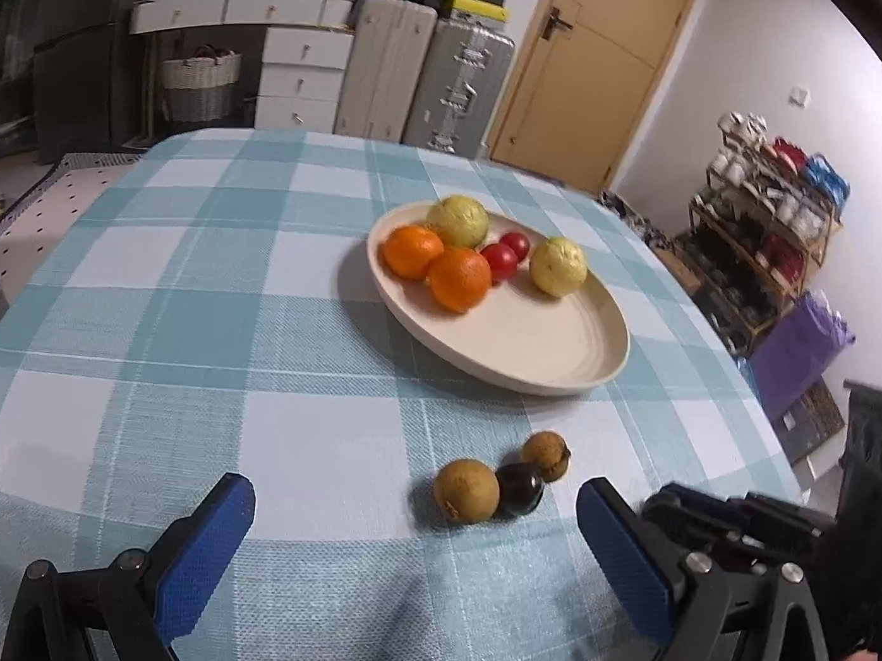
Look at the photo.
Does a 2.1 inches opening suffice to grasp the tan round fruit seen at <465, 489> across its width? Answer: Yes.
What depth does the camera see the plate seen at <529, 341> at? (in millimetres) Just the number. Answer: 261
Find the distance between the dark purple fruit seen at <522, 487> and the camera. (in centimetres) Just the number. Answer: 16.4
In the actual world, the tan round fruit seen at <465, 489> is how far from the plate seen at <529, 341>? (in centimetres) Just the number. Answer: 14.0
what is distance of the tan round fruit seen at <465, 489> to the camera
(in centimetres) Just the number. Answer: 15.3
